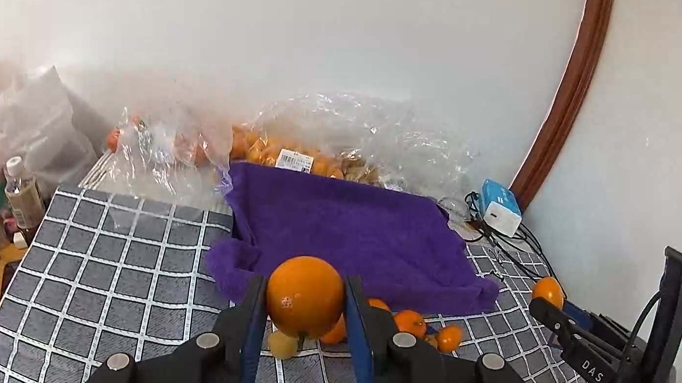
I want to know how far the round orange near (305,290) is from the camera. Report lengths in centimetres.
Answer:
roughly 10.0 centimetres
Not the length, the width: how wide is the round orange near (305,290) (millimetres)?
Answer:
roughly 27 millimetres
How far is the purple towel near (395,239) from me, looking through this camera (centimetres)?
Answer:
roughly 42.8 centimetres
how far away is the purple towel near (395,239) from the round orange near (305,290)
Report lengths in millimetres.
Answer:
roughly 355 millimetres
